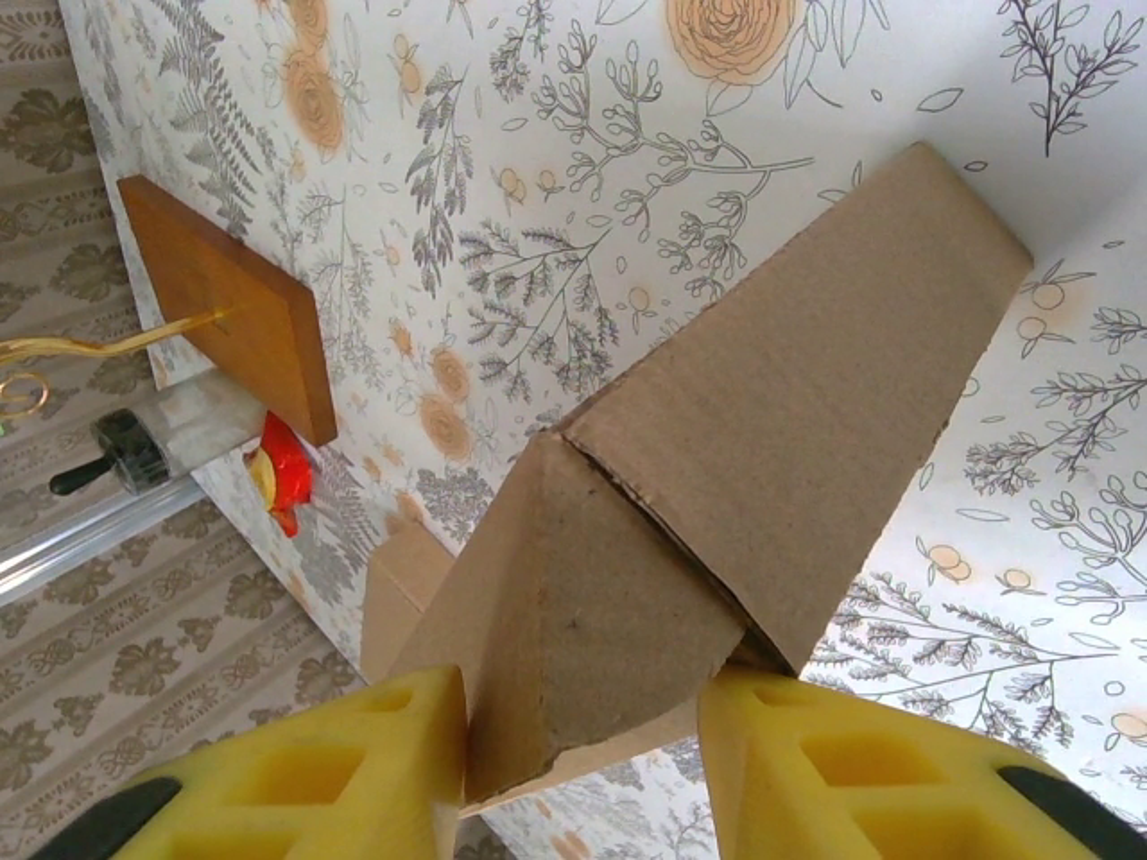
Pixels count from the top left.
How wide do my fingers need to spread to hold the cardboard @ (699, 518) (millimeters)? 40
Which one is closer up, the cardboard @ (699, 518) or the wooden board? cardboard
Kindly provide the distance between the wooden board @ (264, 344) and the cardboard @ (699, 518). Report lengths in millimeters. 438
